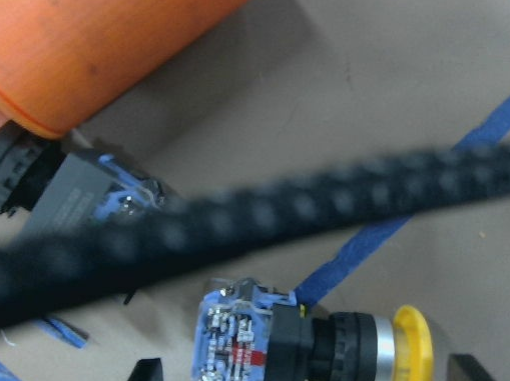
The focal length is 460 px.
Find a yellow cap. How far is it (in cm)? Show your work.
Pixel: (415, 351)
Opposite edges: (396, 364), (433, 365)
Size in pixels = √((433 − 396)² + (365 − 364)²) = 37 px
True size ≈ 1.1 cm
Distance from the camera = focal length × true size ÷ size in pixels = 460 × 1.1 ÷ 37 = 13.7 cm
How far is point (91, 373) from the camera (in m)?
0.175
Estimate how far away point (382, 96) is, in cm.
16.8
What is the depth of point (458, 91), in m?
0.169
